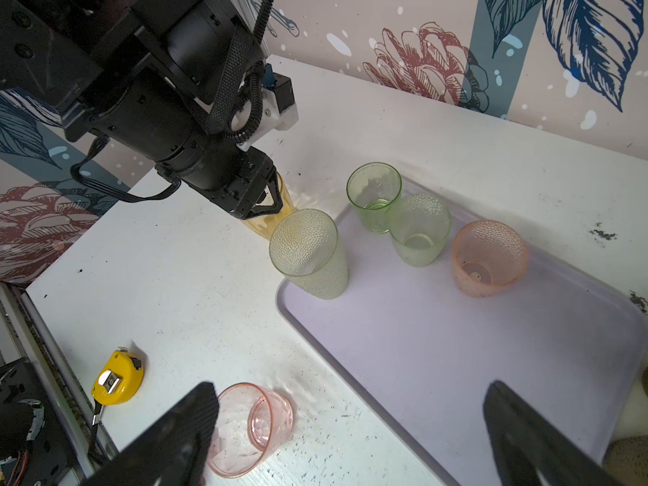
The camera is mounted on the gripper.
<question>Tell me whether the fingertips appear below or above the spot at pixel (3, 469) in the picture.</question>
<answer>above</answer>
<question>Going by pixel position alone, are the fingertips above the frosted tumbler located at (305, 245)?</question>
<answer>no</answer>
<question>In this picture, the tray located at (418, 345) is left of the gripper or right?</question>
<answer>right</answer>
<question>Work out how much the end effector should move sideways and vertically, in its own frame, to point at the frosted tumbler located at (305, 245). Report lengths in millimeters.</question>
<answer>left: 48 mm, down: 56 mm</answer>
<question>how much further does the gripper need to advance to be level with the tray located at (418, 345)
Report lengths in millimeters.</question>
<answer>roughly 183 mm</answer>
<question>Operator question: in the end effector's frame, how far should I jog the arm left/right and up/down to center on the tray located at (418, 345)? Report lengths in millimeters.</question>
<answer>right: 86 mm, down: 175 mm</answer>
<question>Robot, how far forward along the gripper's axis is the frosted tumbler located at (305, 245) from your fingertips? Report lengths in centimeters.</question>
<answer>roughly 20.8 cm</answer>
